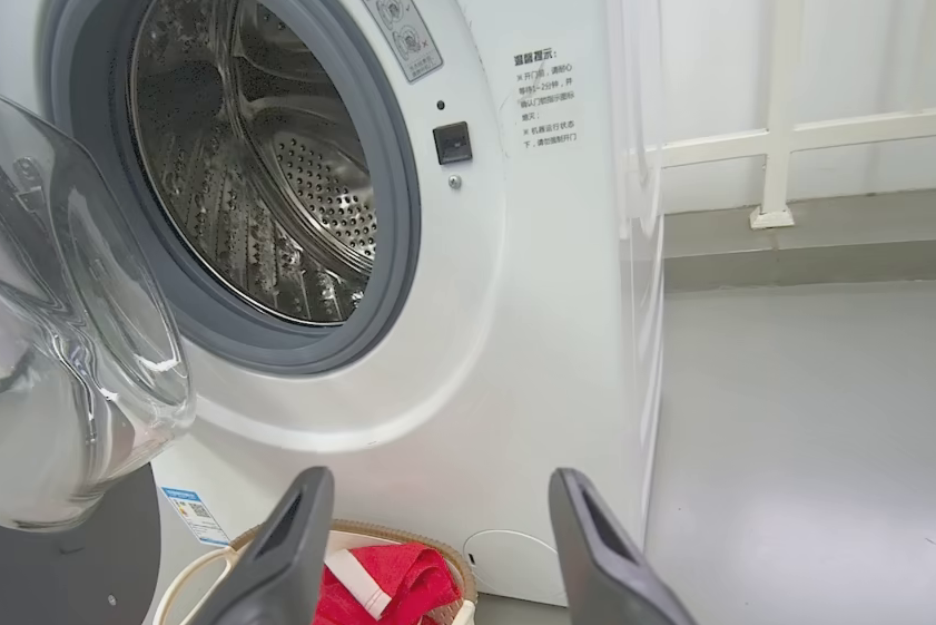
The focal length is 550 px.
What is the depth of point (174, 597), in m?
0.508
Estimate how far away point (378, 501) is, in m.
0.540
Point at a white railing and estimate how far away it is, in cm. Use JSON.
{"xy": [847, 135], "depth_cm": 87.8}
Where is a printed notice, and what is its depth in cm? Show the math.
Pixel: (544, 98)
Endpoints: (515, 103), (576, 93)
Span in pixels = √((576 − 515)² + (103 − 93)²) = 62 px
Real span ≈ 3.1 cm
Depth = focal length × real span ÷ span in pixels = 550 × 3.1 ÷ 62 = 27.5 cm
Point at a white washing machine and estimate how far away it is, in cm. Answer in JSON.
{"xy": [441, 369], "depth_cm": 43.0}
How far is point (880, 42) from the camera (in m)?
0.844
